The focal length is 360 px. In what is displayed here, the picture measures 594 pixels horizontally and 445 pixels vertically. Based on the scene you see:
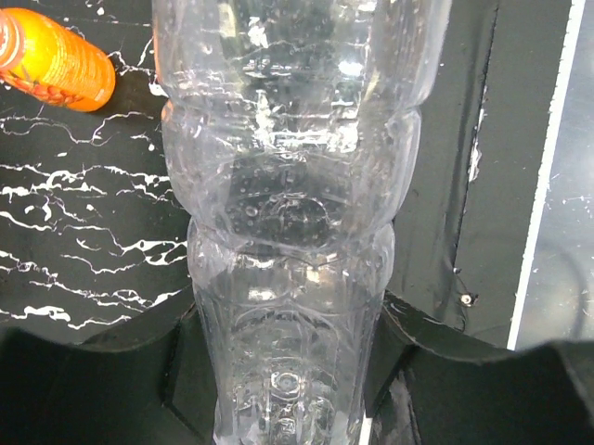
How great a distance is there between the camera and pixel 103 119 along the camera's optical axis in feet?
1.161

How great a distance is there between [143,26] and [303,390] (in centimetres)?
36.9

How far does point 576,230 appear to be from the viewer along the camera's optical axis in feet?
1.047

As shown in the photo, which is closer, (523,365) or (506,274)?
(523,365)

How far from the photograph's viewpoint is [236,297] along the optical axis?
84 millimetres

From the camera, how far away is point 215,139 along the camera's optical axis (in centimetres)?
7.2

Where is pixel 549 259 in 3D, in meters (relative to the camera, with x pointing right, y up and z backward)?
(0.228, -0.030, -0.324)

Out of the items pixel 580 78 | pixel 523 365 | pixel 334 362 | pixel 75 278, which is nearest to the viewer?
pixel 523 365

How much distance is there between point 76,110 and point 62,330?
9.08 inches

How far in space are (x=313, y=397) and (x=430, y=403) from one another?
0.042 m

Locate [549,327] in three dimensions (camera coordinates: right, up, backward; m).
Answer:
(0.233, -0.094, -0.331)

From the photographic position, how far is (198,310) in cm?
9.2

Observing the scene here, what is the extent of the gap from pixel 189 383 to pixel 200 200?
4.3cm

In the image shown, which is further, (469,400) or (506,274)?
(506,274)

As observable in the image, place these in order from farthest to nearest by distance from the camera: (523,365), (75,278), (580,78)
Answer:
(75,278) → (580,78) → (523,365)

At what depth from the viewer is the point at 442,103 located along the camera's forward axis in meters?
0.320

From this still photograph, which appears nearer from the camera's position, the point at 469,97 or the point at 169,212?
the point at 469,97

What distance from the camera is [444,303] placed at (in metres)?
0.337

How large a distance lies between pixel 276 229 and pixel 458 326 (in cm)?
31.9

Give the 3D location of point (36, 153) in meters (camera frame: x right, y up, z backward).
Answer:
(-0.267, 0.074, -0.365)

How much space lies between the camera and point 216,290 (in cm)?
8.5

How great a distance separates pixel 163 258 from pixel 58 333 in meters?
0.150

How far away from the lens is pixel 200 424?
0.091 m
